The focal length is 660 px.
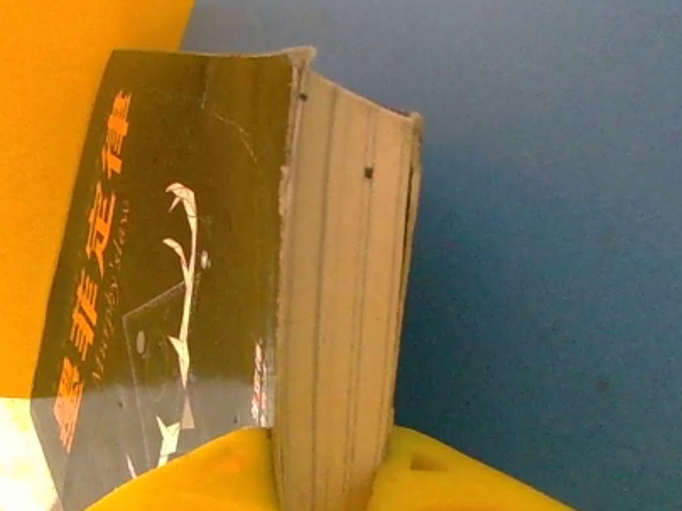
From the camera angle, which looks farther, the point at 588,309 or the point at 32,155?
the point at 32,155

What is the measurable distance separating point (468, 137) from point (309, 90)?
0.227ft

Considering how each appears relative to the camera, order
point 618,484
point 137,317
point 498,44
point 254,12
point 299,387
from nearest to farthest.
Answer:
point 299,387 < point 618,484 < point 498,44 < point 137,317 < point 254,12

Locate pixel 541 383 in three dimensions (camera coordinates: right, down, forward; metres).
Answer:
(0.032, 0.021, 0.108)

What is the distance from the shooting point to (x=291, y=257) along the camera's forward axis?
0.070 m

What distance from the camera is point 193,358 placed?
13.5 cm

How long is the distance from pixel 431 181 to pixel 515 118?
0.073ft

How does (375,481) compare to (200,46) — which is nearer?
(375,481)

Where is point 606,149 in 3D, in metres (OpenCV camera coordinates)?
(0.043, -0.017, 0.106)

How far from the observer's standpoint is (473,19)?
13.6cm

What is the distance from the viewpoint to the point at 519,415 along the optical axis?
0.110m

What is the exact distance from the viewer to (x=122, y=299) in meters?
0.178

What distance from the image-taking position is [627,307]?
3.89 inches

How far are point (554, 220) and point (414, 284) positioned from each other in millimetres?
33

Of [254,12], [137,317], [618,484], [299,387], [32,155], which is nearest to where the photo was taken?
[299,387]

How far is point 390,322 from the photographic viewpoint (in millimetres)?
80

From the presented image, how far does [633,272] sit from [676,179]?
15 millimetres

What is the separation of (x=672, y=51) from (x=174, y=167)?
10.6 centimetres

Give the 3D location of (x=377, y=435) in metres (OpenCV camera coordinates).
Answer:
(0.004, 0.021, 0.079)

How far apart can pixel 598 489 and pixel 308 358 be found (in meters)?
0.052

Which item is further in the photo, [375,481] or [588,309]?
[588,309]

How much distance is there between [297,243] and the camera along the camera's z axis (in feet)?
0.230

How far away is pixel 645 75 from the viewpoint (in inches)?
4.08
